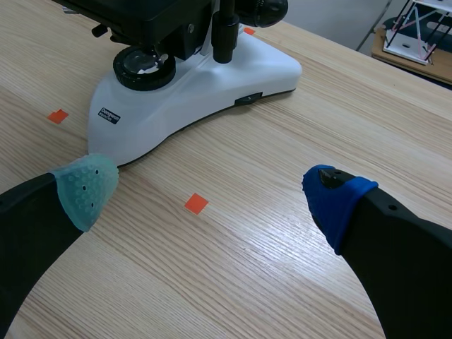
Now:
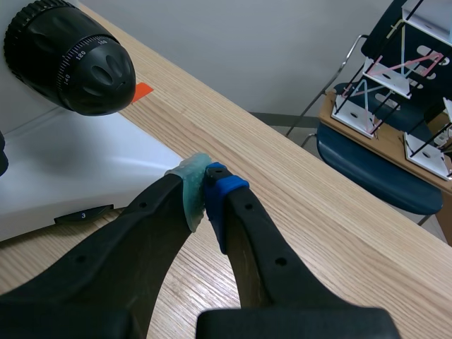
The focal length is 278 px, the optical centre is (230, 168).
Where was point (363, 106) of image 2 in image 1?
[415, 36]
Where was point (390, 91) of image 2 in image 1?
[442, 15]
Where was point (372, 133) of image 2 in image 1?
[426, 59]
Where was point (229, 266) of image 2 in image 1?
[337, 125]
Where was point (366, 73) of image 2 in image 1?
[416, 0]
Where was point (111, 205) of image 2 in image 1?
[261, 93]
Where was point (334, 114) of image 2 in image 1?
[386, 48]
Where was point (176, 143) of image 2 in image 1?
hidden
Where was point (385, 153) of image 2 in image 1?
[441, 76]
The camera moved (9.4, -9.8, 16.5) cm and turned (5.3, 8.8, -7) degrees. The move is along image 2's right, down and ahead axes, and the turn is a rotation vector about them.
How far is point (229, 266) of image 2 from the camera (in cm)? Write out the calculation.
Same point in image 1: (337, 125)
Lens distortion: small
With the camera's turn undone = (337, 125) rotated by (-5.3, -8.8, 7) degrees = (292, 162)
Parallax in y = 162 − 266 = -104 px
Pixels from centre = 162 − 168 = -6 px
Depth = (focal length × move down − pixels from centre × move ahead) / parallax = (278 × (-9.8) − (-6) × 16.5) / (-104) = (-2724.4 − (-99)) / (-104) = -2625.4 / (-104) = 25.2 cm
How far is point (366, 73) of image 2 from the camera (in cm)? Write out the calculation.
Same point in image 1: (416, 0)
Lens distortion: small
With the camera's turn undone = (416, 0) rotated by (-5.3, -8.8, 7) degrees = (368, 64)
Parallax in y = 64 − 73 = -9 px, too small to triangulate
Estimated depth ≈ 92.7 cm
